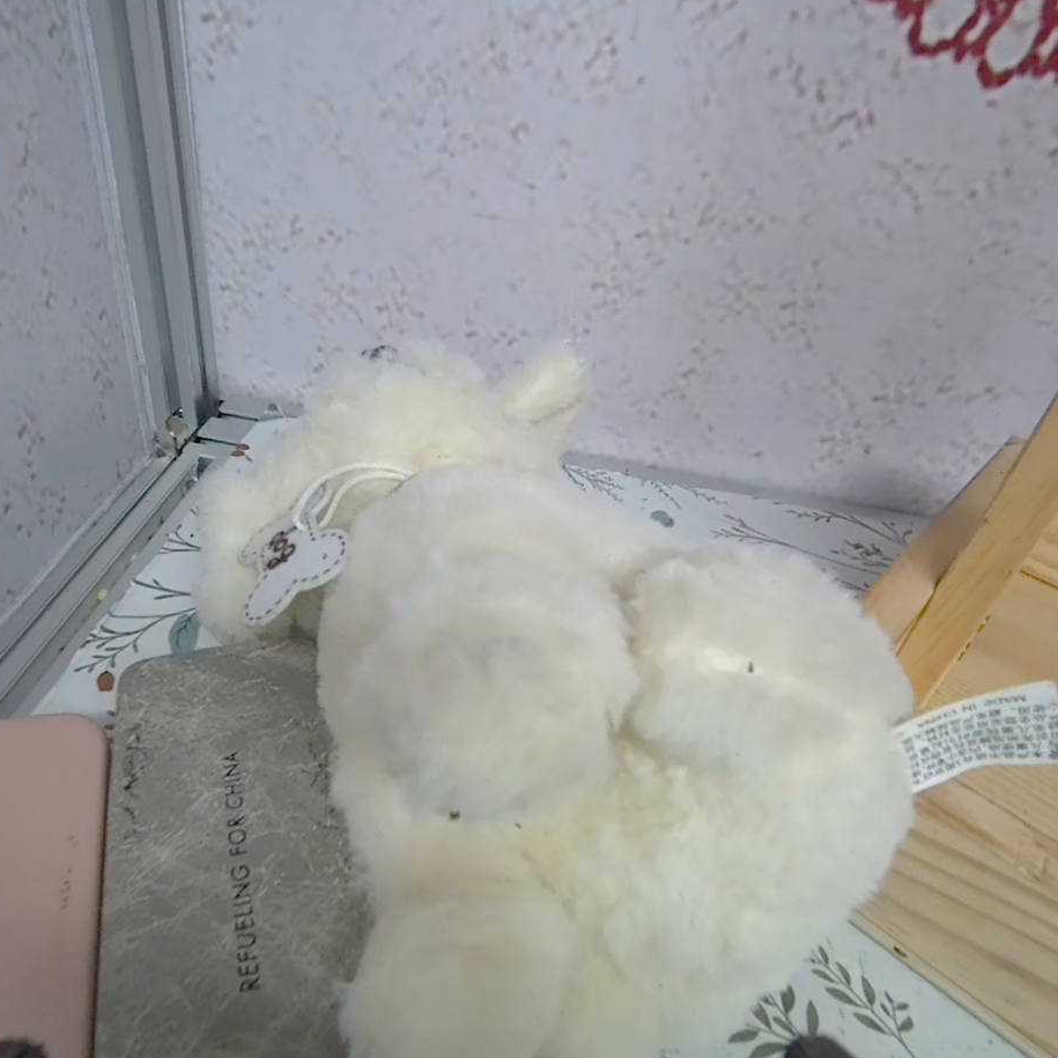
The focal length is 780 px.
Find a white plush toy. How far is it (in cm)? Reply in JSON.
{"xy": [613, 707], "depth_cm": 13.7}
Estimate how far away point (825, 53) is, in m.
0.33
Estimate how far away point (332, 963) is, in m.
0.18
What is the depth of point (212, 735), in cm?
22.3
